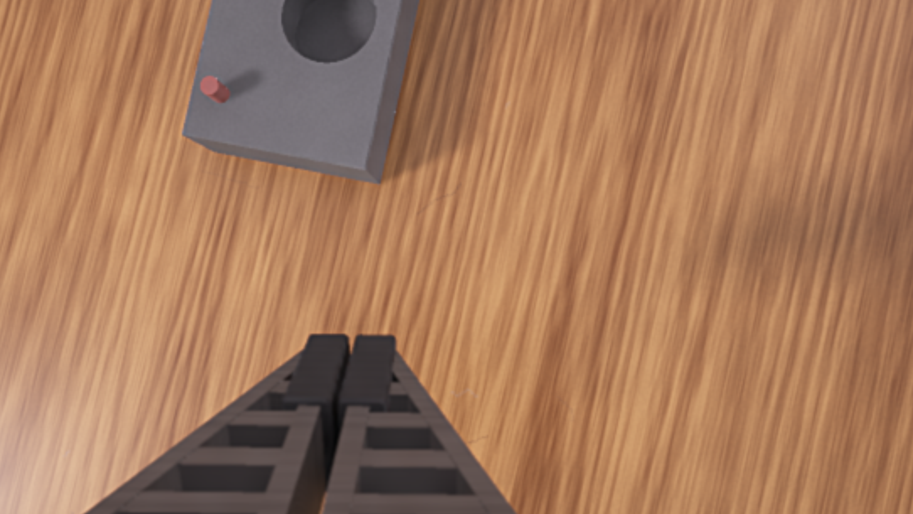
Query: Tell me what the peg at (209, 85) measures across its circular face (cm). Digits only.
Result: 0.5
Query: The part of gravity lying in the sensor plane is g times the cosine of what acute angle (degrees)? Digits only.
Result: 84
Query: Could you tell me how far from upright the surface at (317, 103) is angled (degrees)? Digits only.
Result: 90
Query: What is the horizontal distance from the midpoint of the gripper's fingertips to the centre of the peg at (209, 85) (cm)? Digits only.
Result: 8.0
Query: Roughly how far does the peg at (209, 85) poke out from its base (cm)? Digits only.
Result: 0.6
